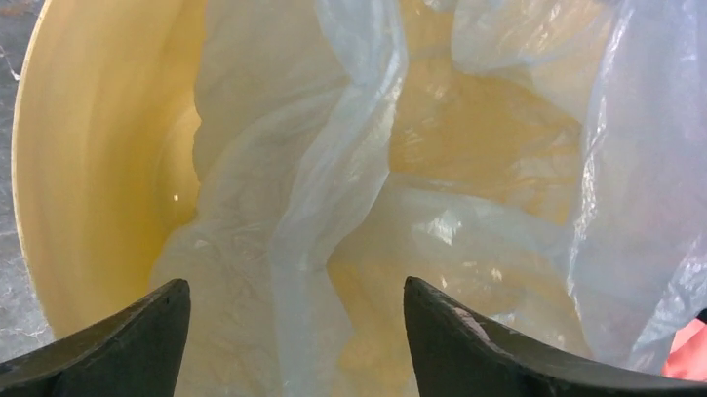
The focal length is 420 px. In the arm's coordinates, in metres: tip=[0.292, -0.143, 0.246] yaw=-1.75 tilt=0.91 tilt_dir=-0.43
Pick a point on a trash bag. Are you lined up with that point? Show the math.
Trash bag: pixel (429, 146)
Going straight down, the gripper lands at: (215, 253)
Gap right in the image ≈ 0.080 m
Gap up in the image ≈ 0.060 m
Image right, in the arm's axes = (cos(yaw), sin(yaw)) = (cos(-1.75), sin(-1.75)) = (-0.178, -0.984)
Image up, in the arm's axes = (-sin(yaw), cos(yaw)) = (0.984, -0.178)
Move = gap right * image right + gap up * image up = 0.080 * (-0.178, -0.984) + 0.060 * (0.984, -0.178) = (0.045, -0.089) m
Target = tip + move = (0.292, -0.143) + (0.045, -0.089) = (0.337, -0.232) m
Distance to move = sqrt(0.045^2 + (-0.089)^2) = 0.100 m
Lined up (within 0.02 m)? 0.100 >= 0.02, so no
